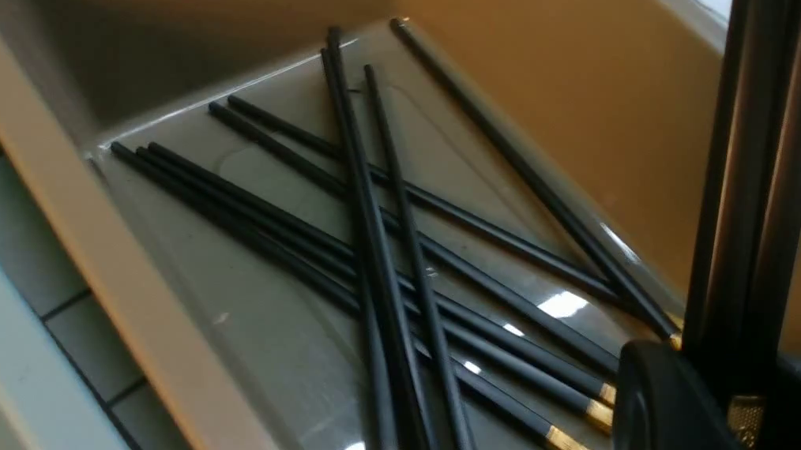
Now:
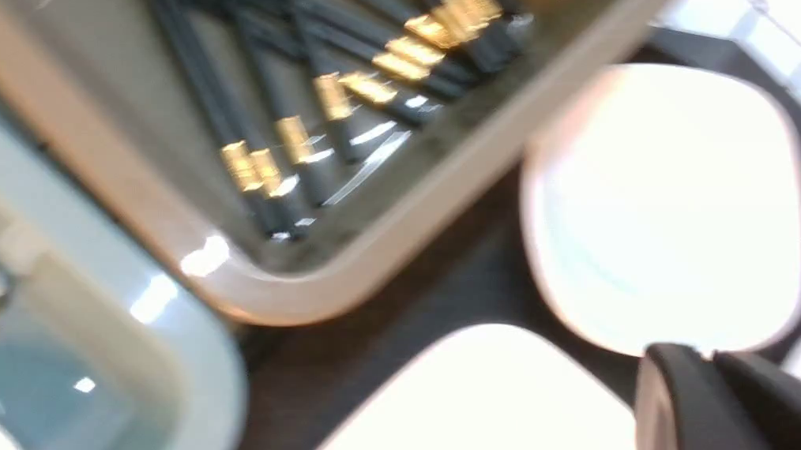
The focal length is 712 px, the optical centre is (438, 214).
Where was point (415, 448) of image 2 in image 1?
out of view
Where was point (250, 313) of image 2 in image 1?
out of view
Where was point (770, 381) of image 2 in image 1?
on the gripper
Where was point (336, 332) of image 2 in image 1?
out of view
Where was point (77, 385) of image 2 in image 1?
out of view
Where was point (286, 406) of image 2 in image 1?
out of view
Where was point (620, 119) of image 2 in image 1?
out of view
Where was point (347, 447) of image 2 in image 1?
out of view
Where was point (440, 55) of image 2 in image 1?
hidden
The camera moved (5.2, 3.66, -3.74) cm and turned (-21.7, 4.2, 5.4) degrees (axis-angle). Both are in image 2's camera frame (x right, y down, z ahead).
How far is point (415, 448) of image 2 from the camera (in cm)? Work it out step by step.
Same point in image 1: out of view, so can't triangulate
Estimated depth: about 26.0 cm
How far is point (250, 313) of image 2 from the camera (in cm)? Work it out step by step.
Same point in image 1: out of view, so can't triangulate
Estimated depth: about 18.9 cm
